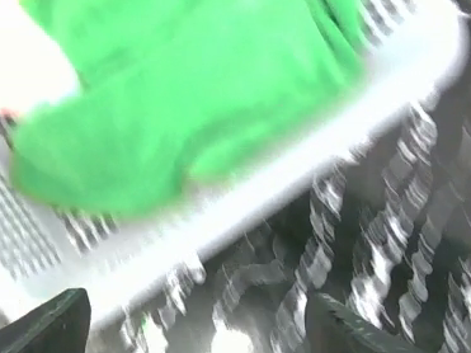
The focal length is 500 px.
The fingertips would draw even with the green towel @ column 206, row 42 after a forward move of 23.5 cm.
